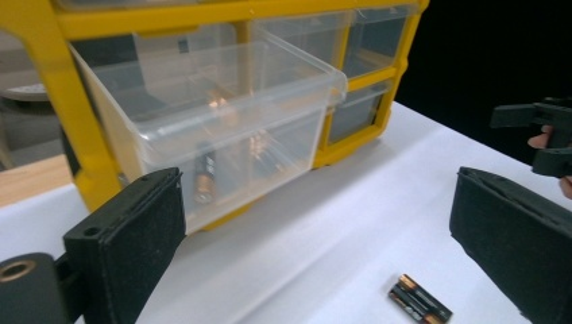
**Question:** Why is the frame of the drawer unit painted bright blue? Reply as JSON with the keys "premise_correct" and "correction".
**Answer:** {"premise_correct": false, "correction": "The frame of the drawer unit is yellow, not blue."}

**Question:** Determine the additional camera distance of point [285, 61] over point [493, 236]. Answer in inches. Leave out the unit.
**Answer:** 4.8

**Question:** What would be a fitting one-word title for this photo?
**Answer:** Batteries

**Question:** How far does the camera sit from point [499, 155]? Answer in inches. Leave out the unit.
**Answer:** 18.3

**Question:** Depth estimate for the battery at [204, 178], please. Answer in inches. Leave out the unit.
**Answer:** 6.2

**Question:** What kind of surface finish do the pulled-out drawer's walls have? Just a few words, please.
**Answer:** Smooth, translucent plastic

